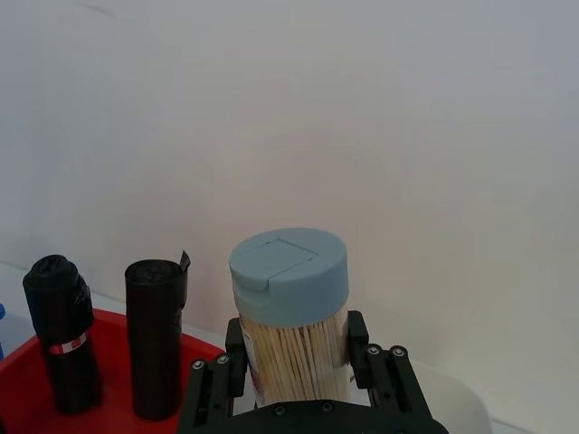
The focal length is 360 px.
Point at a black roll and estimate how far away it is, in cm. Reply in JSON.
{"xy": [156, 282], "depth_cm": 28.1}
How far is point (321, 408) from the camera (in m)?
0.107
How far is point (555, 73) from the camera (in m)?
0.255
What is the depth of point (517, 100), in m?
0.268
